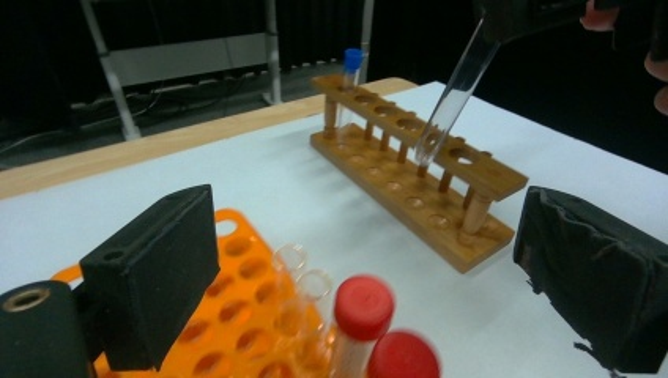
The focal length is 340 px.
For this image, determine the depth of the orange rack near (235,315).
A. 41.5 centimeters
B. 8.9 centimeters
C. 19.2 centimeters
C.

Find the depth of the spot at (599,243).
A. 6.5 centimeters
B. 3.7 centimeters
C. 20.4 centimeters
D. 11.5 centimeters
A.

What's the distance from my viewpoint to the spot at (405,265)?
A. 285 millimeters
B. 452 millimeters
A.

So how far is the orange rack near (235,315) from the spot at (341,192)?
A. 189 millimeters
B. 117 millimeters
A.

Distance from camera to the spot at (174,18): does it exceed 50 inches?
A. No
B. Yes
B.

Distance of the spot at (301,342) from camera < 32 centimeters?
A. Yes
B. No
A.

